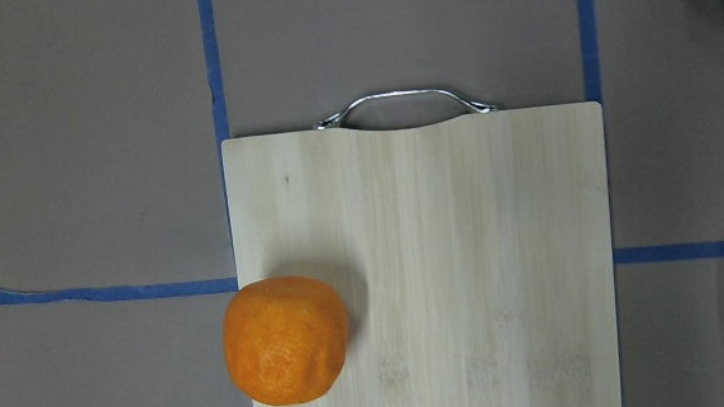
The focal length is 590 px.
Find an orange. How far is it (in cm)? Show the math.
Position in the image: (284, 321)
Edge pixels: (286, 277), (286, 405)
Size in pixels = 405 − 277 = 128 px
True size ≈ 7.3 cm
Depth = focal length × true size / size in pixels = 590 × 7.3 / 128 = 33.6 cm
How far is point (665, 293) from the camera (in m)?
0.362
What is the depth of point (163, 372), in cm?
43.0
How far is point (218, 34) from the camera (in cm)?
39.1
